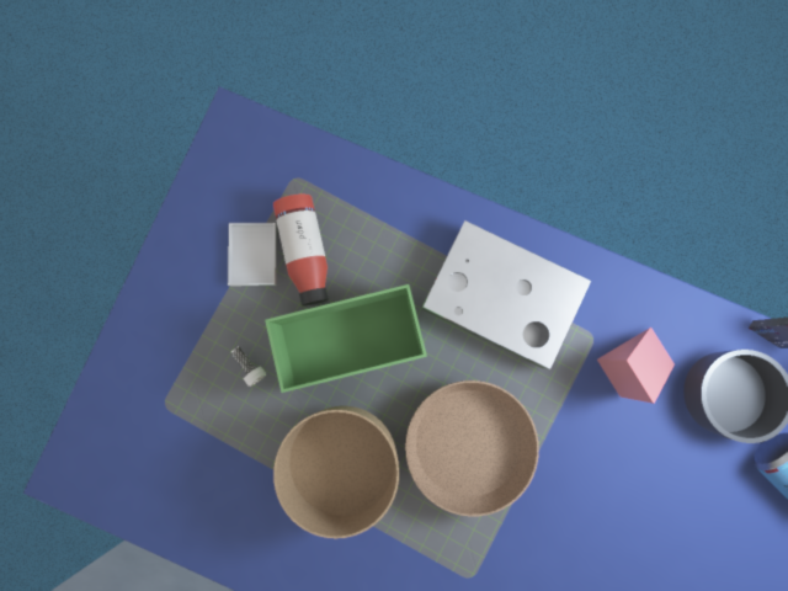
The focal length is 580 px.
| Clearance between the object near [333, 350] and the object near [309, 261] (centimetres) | 1.0 |
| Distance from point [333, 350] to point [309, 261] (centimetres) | 10.4 |
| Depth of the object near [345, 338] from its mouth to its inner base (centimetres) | 6.7 |
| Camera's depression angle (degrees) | 84 |
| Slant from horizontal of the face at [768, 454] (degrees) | 90 |
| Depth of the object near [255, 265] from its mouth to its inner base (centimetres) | 0.8 |
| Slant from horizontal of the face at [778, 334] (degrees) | 90 |
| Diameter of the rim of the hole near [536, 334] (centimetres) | 2.8 |
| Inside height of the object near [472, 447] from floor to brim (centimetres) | 3.3 |
